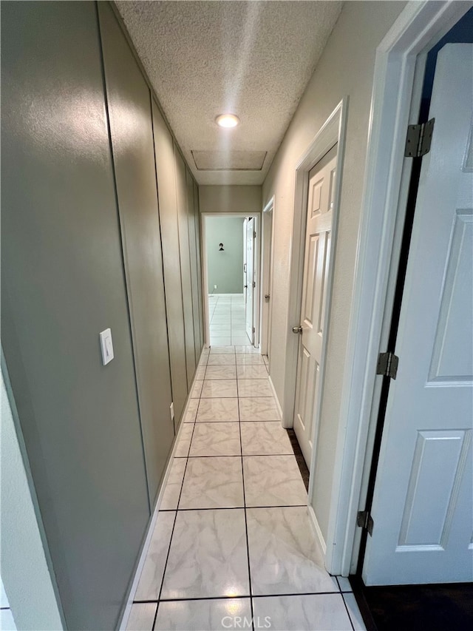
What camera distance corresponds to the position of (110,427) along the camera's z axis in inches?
38.0

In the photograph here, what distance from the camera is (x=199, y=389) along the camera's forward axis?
9.52 ft

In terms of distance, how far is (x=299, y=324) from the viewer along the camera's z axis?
1.96m

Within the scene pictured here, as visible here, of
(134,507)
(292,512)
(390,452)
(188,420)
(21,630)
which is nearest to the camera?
(21,630)

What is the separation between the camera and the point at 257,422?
7.52ft

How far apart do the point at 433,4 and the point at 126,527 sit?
2.02 m

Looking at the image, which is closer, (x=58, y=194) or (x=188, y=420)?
(x=58, y=194)

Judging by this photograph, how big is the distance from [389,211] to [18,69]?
42.2 inches

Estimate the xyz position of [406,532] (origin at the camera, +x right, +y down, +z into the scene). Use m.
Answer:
(0.76, 0.97, 1.08)

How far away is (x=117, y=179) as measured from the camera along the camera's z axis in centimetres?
104

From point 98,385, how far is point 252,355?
3082 mm

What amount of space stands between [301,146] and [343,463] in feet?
6.04

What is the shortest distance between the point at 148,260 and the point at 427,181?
4.25 ft

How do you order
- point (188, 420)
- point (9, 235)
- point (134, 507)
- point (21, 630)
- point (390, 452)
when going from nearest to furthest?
point (9, 235) → point (21, 630) → point (390, 452) → point (134, 507) → point (188, 420)

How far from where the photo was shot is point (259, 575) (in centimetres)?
120

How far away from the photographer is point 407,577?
3.71ft

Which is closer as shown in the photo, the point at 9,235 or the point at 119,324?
the point at 9,235

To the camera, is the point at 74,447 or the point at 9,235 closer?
the point at 9,235

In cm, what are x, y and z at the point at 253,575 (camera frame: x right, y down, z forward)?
(8, 128, 119)

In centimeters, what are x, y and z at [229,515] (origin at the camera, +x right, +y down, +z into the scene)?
(-4, 121, 148)

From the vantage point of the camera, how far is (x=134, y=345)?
3.92 feet

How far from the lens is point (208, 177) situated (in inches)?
129

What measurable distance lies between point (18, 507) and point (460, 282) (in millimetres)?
1435
